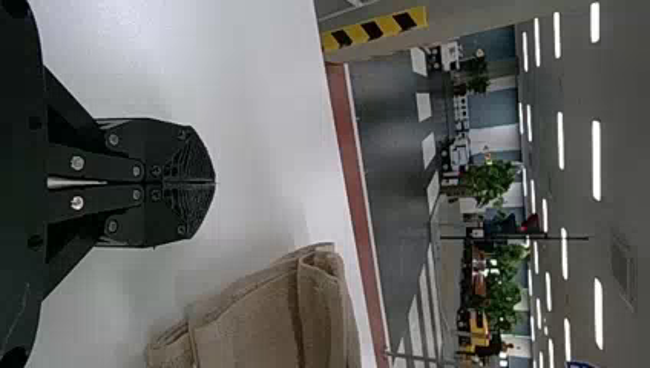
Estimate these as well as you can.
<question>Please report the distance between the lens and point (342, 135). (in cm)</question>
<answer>Roughly 277.9 centimetres</answer>
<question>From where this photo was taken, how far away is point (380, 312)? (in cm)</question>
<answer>Roughly 330.9 centimetres</answer>
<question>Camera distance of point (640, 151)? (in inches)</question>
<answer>Roughly 151.6 inches</answer>
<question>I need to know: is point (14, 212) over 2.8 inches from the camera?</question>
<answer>Yes</answer>
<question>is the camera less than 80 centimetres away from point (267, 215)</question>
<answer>Yes</answer>
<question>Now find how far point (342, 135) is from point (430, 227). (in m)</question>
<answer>Roughly 4.189 metres</answer>
